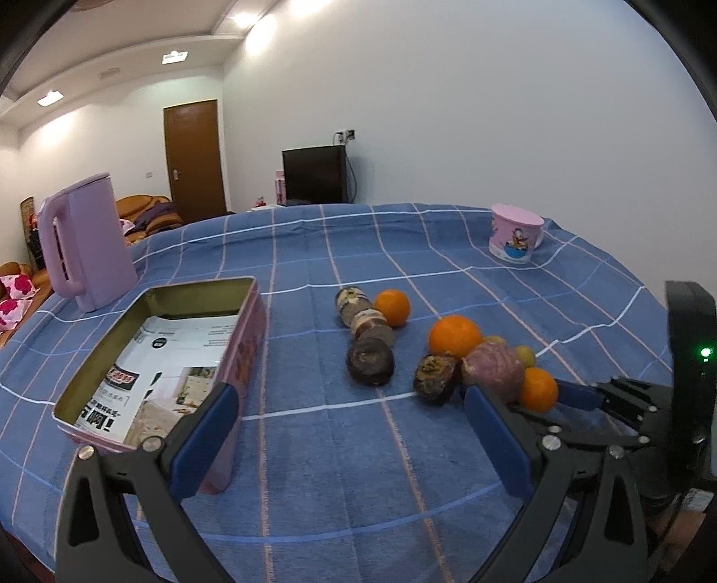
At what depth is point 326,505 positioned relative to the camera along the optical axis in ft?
0.406

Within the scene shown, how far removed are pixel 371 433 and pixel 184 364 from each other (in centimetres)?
17.8

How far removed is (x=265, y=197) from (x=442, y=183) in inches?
87.46

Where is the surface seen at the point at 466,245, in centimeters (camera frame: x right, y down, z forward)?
(21.4, -11.2, 46.7)

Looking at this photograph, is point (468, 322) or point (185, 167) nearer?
point (468, 322)

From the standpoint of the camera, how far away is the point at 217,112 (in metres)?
3.106

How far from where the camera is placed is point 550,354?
0.696ft

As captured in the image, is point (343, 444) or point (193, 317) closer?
point (343, 444)

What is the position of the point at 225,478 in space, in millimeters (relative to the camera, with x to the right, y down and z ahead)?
(-76, 104, 129)

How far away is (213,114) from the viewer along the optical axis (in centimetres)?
308.8

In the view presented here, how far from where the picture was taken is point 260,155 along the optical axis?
8.479ft

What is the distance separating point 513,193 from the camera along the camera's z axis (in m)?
0.928

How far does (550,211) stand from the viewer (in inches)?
32.48

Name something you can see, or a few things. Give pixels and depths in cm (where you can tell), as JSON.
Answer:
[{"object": "fruit", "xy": [493, 368], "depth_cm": 15.5}, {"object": "pink cartoon cup", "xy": [516, 236], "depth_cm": 38.5}, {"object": "pink tin", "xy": [179, 354], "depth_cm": 22.9}, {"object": "small orange", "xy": [538, 389], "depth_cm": 15.5}, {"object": "lilac jug", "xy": [85, 242]}]

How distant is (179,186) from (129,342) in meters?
4.290

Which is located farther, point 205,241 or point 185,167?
point 185,167

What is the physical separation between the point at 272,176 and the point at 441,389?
2.888 m

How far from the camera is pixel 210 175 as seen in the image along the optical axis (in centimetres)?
355.5
